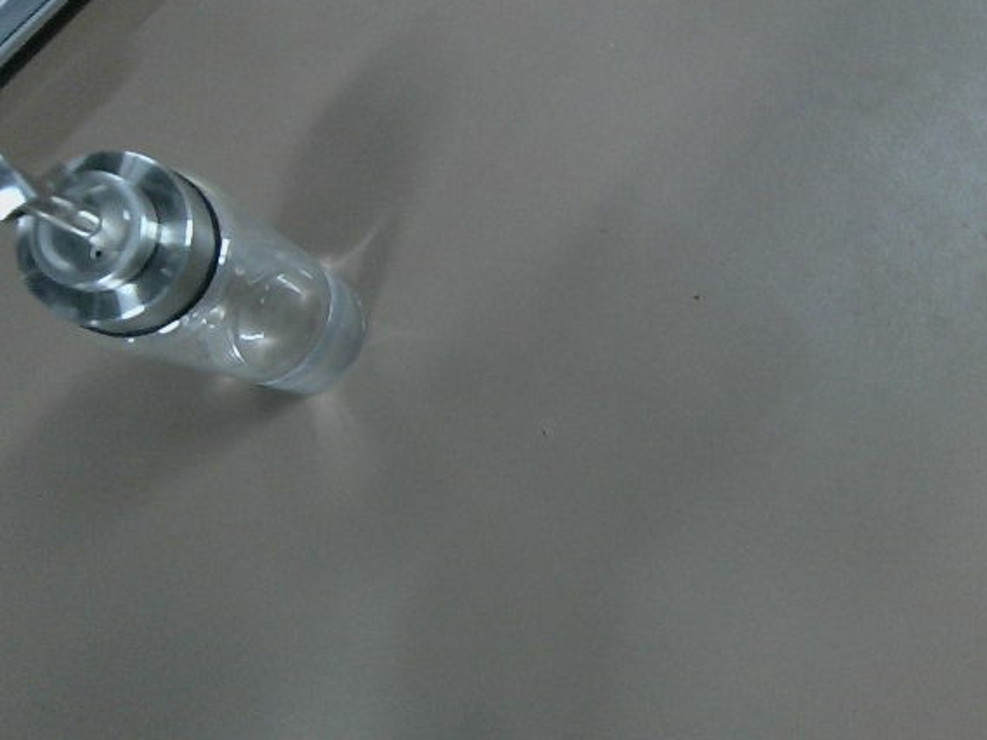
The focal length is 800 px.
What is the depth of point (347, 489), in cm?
37.3
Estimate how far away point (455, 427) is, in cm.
37.5
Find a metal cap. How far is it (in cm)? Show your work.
Pixel: (129, 279)
Edge pixels: (72, 320), (165, 169)
Span in pixels = √((165 − 72)² + (320 − 169)²) = 177 px
True span ≈ 4.9 cm
Depth = focal length × true span ÷ span in pixels = 800 × 4.9 ÷ 177 = 22.1 cm
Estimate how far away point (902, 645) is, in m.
0.349
